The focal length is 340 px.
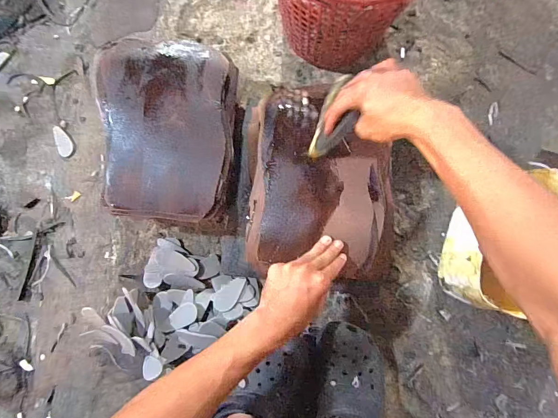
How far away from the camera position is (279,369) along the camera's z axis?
0.52m

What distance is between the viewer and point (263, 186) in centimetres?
52.1

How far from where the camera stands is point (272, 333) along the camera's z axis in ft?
1.33

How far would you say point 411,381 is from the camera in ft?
1.86

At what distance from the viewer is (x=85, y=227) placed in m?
0.61

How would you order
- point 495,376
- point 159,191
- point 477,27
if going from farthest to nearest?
point 477,27
point 495,376
point 159,191

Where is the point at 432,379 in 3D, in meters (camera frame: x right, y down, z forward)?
(0.249, 0.279, 0.569)

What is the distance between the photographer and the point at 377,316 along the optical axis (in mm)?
581

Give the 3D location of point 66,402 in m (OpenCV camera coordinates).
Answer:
(-0.365, 0.333, 0.553)

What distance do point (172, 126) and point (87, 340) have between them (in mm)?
398

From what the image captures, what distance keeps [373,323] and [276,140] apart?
34.6 cm

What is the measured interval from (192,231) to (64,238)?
10.35 inches

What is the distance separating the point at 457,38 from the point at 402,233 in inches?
14.37

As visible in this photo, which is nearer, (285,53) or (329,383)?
(329,383)

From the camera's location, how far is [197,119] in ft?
1.65

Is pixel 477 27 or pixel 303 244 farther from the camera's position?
pixel 477 27

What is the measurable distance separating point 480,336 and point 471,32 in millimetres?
526

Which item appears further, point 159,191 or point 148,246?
point 148,246

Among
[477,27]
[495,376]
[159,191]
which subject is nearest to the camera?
[159,191]

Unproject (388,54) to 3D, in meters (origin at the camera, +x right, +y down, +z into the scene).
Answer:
(0.199, -0.283, 0.631)

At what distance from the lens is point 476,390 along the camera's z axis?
569 millimetres

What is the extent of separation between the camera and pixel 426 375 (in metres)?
0.57

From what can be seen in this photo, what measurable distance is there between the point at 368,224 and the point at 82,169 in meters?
0.55
